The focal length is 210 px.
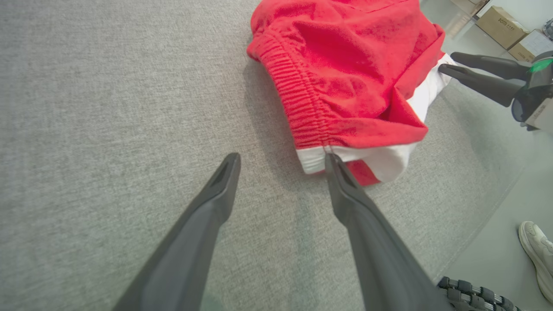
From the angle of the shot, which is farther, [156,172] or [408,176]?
[408,176]

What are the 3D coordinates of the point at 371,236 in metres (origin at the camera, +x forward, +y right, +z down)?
(0.068, 0.031, 0.028)

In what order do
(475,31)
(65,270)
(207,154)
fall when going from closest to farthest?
1. (65,270)
2. (207,154)
3. (475,31)

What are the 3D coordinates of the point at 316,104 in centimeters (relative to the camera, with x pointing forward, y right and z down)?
(10.8, 2.1, -2.3)

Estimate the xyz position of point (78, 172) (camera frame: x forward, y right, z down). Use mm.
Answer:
(90, -88, 10)

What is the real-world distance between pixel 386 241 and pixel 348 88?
84 millimetres

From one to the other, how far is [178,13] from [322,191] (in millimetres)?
170

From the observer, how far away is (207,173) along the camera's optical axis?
11.0 cm

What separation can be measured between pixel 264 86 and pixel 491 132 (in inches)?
12.58

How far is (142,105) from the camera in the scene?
114 millimetres

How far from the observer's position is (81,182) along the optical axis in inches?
3.50

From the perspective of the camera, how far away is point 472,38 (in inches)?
77.31

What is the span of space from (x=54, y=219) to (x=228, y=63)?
128 mm

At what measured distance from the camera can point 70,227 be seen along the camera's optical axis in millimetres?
81

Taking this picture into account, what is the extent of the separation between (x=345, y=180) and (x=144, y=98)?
114 mm

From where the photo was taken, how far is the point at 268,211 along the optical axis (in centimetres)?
11.4

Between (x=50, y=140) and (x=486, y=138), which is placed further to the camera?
(x=486, y=138)

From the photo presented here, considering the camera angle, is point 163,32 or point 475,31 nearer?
point 163,32

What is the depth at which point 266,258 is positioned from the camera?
0.344 ft

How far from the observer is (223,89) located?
0.455ft

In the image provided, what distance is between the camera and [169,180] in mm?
102

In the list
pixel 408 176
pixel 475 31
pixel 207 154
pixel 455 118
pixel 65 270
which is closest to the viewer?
pixel 65 270

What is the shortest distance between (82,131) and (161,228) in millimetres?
61
